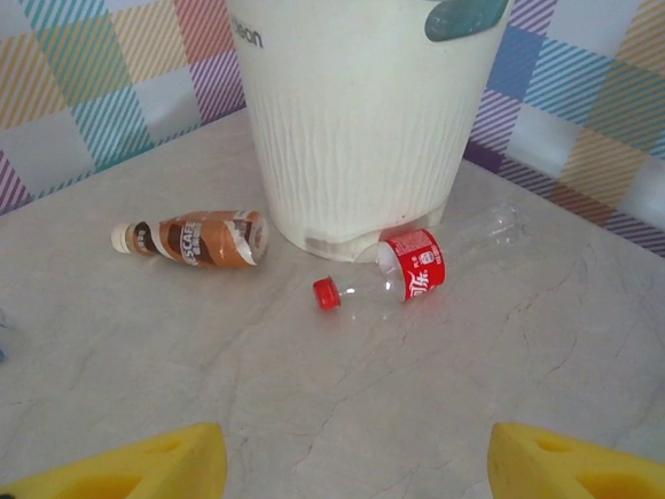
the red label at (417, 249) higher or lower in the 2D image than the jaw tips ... higher
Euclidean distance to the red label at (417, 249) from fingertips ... 364 mm
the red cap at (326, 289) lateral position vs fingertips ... 27 mm to the left
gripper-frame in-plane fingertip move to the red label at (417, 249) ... 64 mm to the right and 99 mm down
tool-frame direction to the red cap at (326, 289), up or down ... down
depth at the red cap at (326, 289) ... 439 mm
